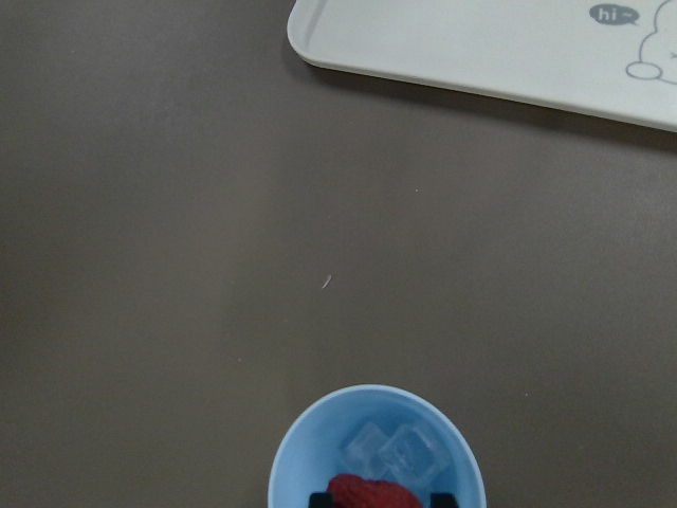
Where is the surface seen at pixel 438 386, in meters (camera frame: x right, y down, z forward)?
(0.052, 0.071, 0.257)

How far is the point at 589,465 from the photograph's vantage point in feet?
0.761

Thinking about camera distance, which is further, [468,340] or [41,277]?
[41,277]

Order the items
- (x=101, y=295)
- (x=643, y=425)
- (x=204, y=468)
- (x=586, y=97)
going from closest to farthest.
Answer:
(x=643, y=425)
(x=204, y=468)
(x=586, y=97)
(x=101, y=295)

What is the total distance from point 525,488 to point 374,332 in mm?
105

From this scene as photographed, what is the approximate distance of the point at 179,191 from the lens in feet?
1.078

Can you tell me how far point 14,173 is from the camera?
364mm

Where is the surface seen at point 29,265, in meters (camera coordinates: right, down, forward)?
(-0.213, 0.009, 0.335)

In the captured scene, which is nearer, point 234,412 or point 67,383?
point 234,412

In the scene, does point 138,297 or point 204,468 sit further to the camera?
point 138,297

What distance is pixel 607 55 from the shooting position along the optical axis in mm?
295

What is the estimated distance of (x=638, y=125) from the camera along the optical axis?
27.9 centimetres

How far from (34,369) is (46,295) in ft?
0.158

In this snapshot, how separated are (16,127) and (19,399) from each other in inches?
8.25

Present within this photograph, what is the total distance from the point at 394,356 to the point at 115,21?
34.5 cm

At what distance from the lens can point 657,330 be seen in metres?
0.244

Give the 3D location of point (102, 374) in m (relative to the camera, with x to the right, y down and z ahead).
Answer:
(-0.145, 0.074, 0.298)

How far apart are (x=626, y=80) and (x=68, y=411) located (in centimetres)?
38.7

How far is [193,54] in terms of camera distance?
1.196ft

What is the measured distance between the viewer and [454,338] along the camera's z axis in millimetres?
263

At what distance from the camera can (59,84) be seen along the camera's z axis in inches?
15.09

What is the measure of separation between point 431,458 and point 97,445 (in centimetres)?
19.4

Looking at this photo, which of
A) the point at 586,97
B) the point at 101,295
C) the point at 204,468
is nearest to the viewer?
the point at 204,468
